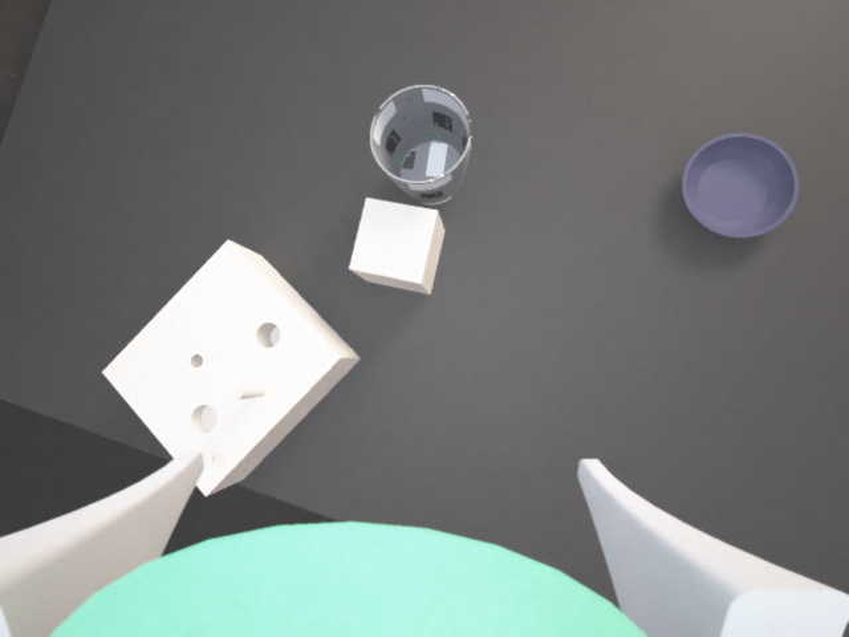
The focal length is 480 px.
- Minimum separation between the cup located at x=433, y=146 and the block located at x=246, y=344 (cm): 12.0
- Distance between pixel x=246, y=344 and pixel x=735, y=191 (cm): 39.5
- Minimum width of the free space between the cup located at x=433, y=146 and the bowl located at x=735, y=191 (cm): 16.5
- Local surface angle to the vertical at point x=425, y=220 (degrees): 90
